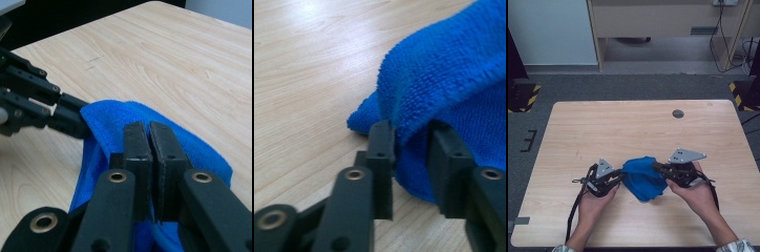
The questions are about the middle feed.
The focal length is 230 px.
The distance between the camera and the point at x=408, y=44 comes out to 0.10 m.
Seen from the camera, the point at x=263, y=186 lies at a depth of 0.14 m.
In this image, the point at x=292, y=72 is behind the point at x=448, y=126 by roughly 0.11 m.
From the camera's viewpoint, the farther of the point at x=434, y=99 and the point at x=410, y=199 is the point at x=410, y=199.
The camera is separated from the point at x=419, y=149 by 0.11 m.
